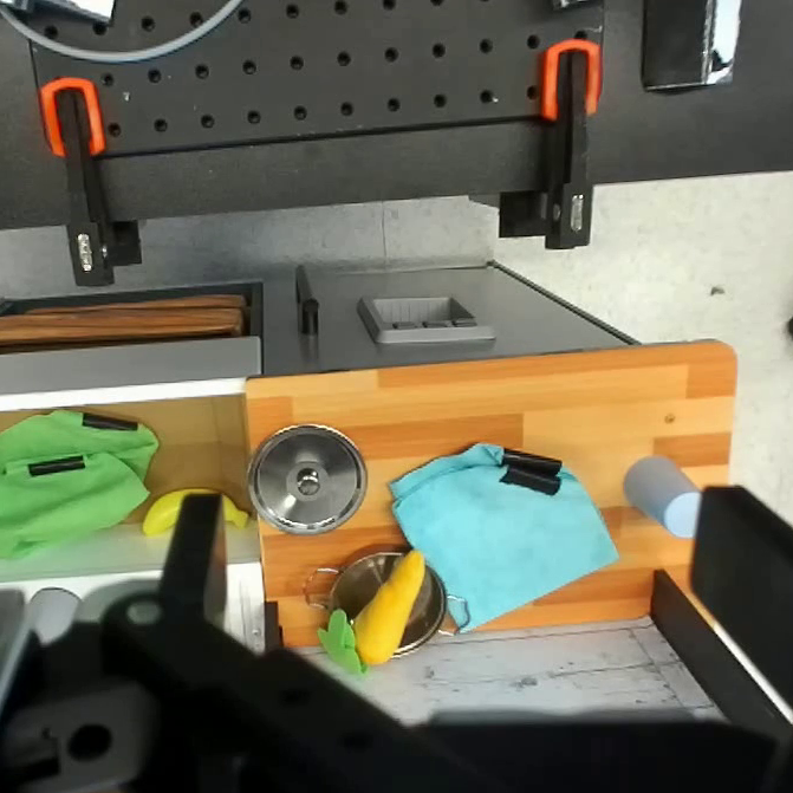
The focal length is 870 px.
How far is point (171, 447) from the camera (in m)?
0.83
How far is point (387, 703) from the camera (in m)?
0.70
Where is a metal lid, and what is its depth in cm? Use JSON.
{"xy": [307, 479], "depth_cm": 73.7}
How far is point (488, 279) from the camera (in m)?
1.15
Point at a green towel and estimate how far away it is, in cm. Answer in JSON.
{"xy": [33, 491], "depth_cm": 80.7}
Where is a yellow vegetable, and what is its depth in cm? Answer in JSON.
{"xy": [391, 609], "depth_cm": 72.1}
